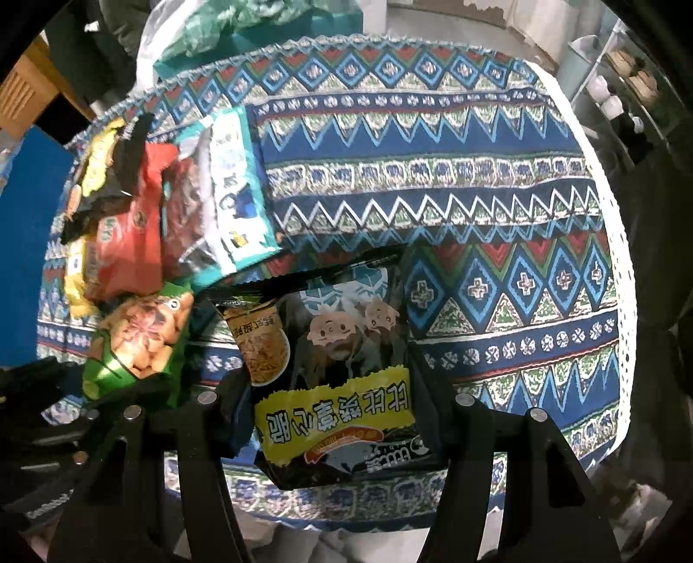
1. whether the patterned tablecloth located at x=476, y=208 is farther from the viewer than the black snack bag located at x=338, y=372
yes
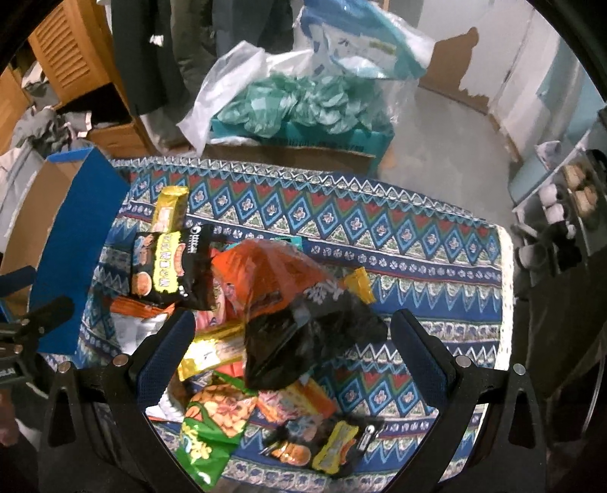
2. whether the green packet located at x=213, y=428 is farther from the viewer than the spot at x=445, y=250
no
